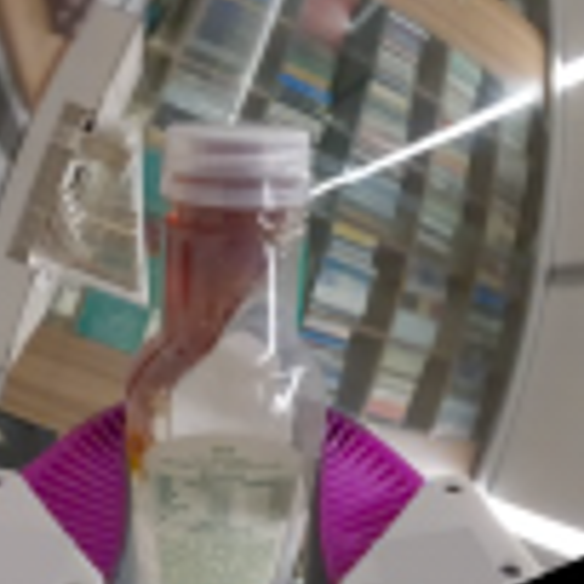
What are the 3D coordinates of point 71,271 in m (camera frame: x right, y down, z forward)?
(-0.299, -0.021, 0.640)

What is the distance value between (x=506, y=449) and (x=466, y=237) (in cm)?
136.4

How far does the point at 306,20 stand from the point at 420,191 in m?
1.12

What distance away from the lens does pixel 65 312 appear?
2.04 metres

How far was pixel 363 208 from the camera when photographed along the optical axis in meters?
2.48

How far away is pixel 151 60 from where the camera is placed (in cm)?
217.2

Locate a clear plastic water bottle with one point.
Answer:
[226,432]

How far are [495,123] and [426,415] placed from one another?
5.950ft

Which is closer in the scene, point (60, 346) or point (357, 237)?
point (60, 346)

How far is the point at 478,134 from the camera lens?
280.5 centimetres

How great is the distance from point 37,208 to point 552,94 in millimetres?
3561

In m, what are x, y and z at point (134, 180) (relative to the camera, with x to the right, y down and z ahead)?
(-0.237, -0.166, 0.717)

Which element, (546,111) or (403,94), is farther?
(546,111)

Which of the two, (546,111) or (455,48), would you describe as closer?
(455,48)

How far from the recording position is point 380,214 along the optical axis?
2518 mm

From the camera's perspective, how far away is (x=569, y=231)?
2.84m

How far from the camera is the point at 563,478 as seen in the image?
238.7cm

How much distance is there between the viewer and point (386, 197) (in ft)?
8.31
